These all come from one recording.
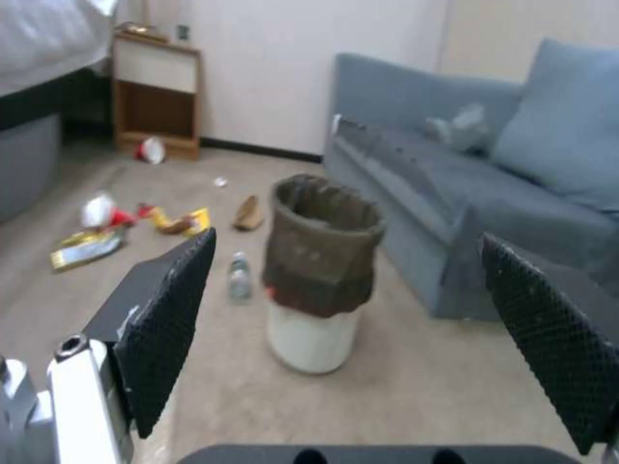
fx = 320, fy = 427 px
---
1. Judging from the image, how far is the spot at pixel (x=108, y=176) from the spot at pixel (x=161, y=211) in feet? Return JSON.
{"value_ft": 1.1}
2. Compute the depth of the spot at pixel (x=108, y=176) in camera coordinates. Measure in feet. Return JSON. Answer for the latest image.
{"value_ft": 4.0}
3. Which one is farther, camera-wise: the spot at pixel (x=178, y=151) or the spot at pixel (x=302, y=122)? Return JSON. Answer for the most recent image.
{"value": "spot at pixel (x=302, y=122)"}
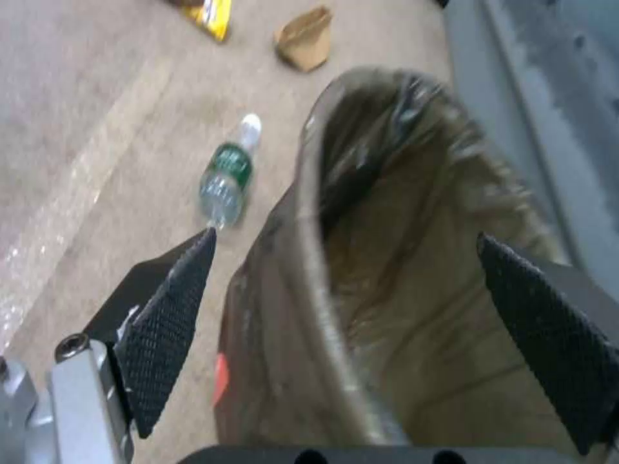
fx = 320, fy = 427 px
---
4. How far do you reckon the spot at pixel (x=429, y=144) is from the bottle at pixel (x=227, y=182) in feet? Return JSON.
{"value_ft": 0.7}
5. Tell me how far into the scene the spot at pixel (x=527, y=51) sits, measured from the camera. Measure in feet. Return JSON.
{"value_ft": 2.5}
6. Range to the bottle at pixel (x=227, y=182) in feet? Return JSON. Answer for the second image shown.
{"value_ft": 1.2}
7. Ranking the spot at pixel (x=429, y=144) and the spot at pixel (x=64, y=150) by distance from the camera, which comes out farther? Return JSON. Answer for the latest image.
{"value": "spot at pixel (x=64, y=150)"}
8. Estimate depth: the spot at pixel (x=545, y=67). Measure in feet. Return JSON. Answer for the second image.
{"value_ft": 2.3}
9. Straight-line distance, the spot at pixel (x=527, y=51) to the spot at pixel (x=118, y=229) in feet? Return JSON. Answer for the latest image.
{"value_ft": 3.0}
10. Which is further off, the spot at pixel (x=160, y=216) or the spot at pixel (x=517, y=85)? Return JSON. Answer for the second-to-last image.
{"value": "spot at pixel (x=517, y=85)"}
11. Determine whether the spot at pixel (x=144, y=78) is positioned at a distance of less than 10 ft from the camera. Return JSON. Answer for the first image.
{"value": true}
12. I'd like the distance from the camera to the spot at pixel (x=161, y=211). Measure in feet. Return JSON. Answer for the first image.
{"value_ft": 3.6}
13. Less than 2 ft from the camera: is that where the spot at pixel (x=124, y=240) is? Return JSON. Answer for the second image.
{"value": true}
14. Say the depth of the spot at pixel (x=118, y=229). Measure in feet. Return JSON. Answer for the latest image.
{"value_ft": 1.1}
